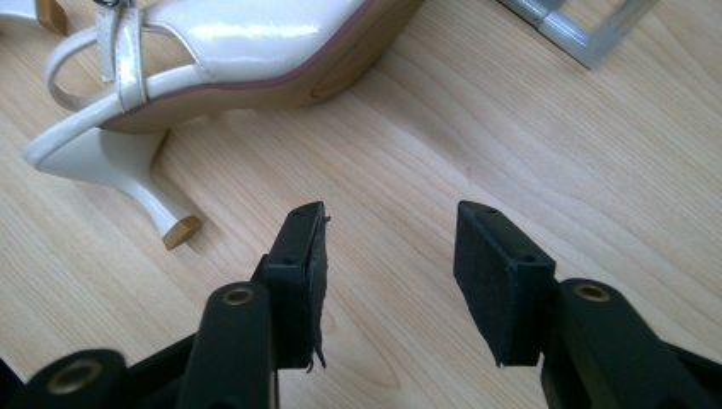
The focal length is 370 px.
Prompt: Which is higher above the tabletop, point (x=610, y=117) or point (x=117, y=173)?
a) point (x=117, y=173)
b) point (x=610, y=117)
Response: a) point (x=117, y=173)

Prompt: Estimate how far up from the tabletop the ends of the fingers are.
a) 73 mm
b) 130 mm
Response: a) 73 mm

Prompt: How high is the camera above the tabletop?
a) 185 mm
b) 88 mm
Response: a) 185 mm

